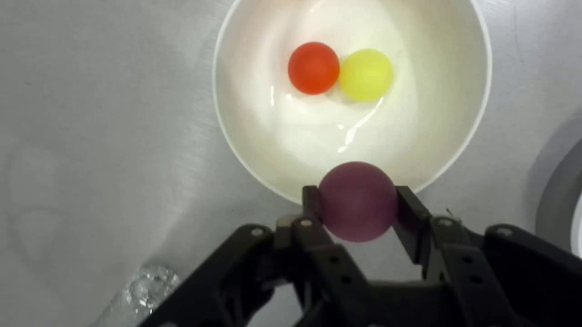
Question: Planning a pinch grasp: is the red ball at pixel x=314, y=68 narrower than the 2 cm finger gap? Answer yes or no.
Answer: no

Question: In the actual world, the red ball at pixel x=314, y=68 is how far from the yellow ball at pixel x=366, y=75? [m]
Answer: About 0.037 m.

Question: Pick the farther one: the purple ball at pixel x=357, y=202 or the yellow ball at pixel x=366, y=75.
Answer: The yellow ball, it's more distant.

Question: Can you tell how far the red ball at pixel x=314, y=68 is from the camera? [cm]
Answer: The red ball at pixel x=314, y=68 sits about 24.0 cm away.

